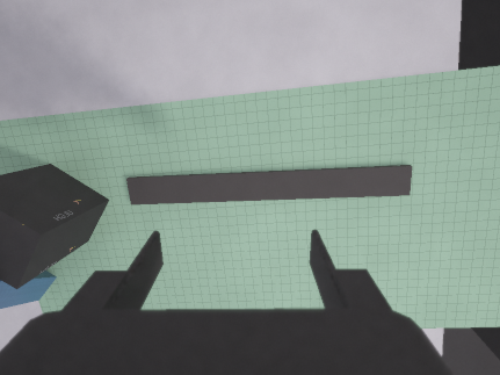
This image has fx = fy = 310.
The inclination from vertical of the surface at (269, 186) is 90 deg.
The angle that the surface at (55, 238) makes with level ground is 90 deg.
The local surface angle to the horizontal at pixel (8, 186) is 90 deg.
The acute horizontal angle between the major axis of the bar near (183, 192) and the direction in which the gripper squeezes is 3 deg.
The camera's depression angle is 75 deg.
